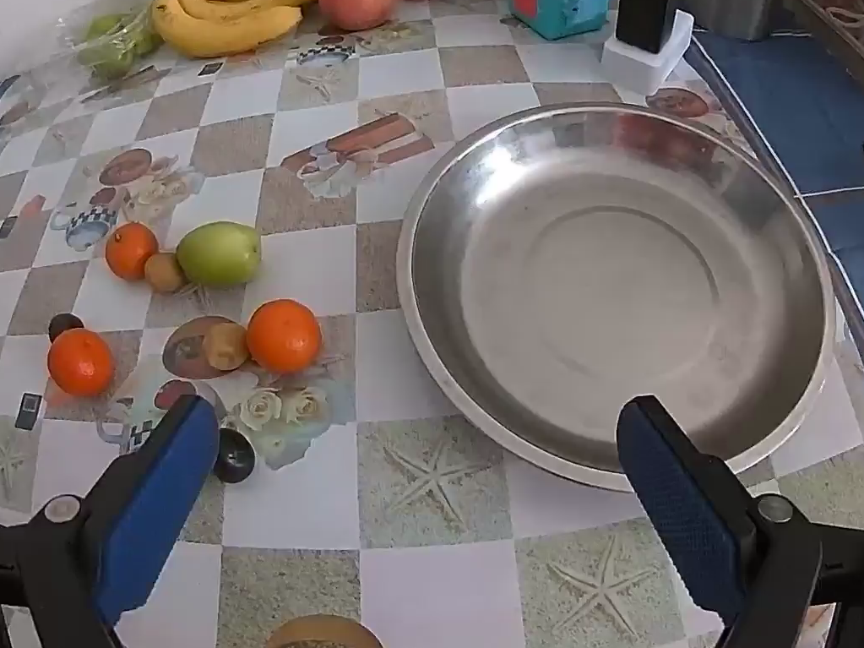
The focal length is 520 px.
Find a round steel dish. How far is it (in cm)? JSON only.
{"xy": [587, 258], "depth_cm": 28.0}
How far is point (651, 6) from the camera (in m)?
0.32
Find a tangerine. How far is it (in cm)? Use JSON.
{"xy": [282, 330], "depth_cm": 23.9}
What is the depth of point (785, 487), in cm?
18.6
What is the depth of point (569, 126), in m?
0.31
